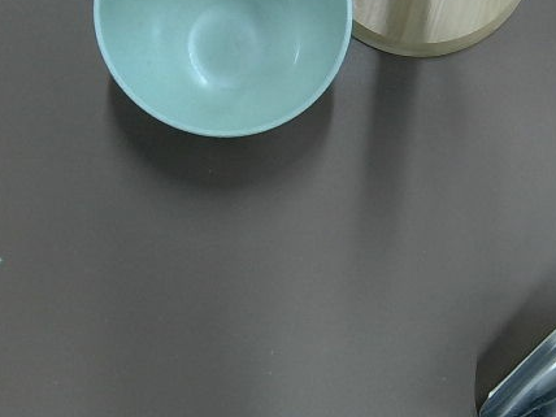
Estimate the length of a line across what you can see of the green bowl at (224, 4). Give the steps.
Real size ≈ 13.4 cm
Edges: (94, 16), (351, 16)
Apparent size = 351 - 94 = 257 px
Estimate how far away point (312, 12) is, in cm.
34.5
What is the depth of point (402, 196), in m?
0.372
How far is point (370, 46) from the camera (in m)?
0.377
